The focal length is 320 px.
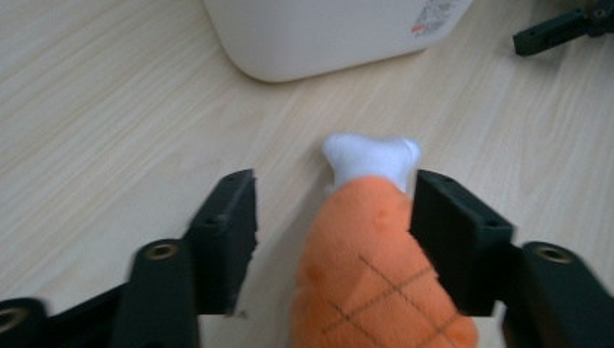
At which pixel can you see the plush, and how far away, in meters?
(377,276), 0.122 meters

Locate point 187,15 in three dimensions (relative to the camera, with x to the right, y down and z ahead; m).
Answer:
(-0.085, -0.113, 0.223)

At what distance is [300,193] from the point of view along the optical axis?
18.2cm

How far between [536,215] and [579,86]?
129 mm

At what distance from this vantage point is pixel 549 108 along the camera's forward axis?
234 mm

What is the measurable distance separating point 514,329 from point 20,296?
7.71 inches

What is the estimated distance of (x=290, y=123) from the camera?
0.20 metres

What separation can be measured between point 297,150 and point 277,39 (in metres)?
0.06

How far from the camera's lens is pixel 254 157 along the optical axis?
18.7 cm

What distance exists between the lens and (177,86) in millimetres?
199

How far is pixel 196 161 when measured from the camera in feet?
0.60

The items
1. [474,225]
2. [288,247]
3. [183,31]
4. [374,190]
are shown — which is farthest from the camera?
[183,31]

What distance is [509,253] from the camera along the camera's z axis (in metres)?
0.07

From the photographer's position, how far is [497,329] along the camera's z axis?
0.550 ft

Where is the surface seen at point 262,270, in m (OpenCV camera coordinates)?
(-0.023, 0.050, 0.164)

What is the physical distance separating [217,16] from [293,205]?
0.387 feet

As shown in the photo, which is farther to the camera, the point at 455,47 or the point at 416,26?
the point at 455,47

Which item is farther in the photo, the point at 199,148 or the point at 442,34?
the point at 442,34
